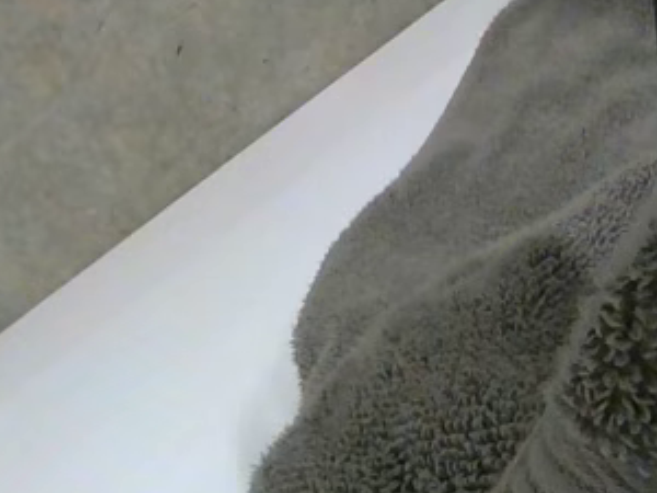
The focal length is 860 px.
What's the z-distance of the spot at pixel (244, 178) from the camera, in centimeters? 66 centimeters.
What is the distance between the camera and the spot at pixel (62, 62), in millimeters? 672 millimeters.
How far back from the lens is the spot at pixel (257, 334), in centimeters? 44 centimeters.
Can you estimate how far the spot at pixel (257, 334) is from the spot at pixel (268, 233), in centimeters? 11 centimeters.
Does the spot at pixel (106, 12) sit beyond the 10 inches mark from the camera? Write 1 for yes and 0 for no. 1
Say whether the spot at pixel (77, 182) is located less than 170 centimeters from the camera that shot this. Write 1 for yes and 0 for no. 1
